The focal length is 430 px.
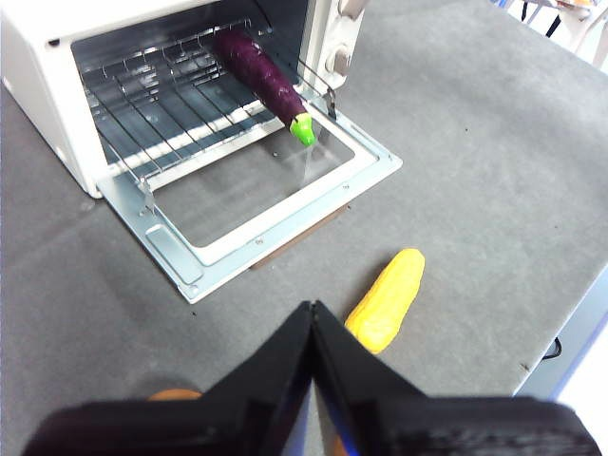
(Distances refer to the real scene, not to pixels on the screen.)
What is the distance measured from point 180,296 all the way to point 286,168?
0.209m

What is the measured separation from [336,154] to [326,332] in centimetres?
48.0

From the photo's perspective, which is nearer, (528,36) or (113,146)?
(113,146)

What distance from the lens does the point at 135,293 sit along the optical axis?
1.370 feet

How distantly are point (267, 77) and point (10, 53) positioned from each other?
0.758ft

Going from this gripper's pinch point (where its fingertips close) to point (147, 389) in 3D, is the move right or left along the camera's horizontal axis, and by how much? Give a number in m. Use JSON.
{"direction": "left", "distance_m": 0.141}

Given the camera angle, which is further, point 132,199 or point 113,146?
point 113,146

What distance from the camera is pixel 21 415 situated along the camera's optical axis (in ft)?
1.129

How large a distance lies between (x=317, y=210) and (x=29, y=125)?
0.364 meters

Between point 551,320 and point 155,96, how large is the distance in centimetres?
52.6

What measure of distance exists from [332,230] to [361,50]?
0.372 metres

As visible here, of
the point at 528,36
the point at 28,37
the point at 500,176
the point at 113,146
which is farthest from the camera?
the point at 528,36

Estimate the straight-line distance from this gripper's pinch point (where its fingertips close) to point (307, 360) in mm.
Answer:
15

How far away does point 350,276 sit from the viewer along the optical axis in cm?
46.5

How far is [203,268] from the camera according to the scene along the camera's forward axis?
38.6 cm

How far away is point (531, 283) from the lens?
19.52 inches

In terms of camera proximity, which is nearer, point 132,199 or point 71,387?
point 71,387

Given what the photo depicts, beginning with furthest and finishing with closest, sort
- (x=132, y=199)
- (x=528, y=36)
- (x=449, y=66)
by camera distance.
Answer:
1. (x=528, y=36)
2. (x=449, y=66)
3. (x=132, y=199)

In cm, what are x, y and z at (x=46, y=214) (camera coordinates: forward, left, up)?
(45.2, 27.6, 1.5)

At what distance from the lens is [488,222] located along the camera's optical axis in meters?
0.540

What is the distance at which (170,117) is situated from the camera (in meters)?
0.516

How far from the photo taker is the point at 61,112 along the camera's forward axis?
34.7cm

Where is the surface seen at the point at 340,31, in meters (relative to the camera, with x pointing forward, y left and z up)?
(0.513, -0.035, 0.233)

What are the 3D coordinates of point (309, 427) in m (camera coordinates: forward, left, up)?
(0.371, 0.002, -0.170)

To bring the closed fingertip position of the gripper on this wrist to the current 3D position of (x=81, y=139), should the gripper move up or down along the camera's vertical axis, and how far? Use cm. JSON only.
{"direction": "up", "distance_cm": 10.8}

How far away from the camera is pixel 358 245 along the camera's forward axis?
490 millimetres

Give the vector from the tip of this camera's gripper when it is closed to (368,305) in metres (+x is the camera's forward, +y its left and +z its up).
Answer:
(0.280, -0.052, -0.042)
